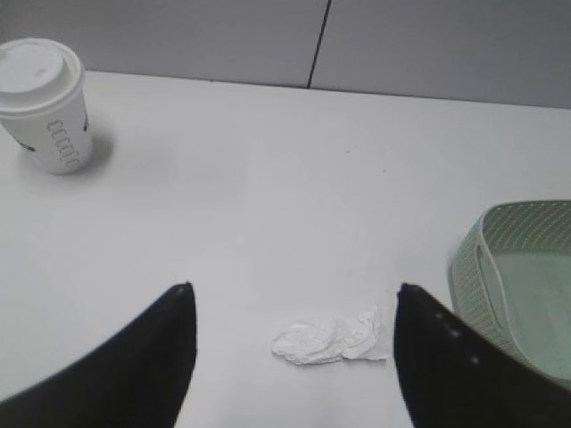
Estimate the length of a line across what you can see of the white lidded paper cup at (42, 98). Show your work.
True span ≈ 13.1 cm
Endpoints: (36, 39), (50, 173)
Apparent span = √((50 - 36)² + (173 - 39)²) = 135 px
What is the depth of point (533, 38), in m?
0.524
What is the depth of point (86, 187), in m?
0.457
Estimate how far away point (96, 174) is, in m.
0.467
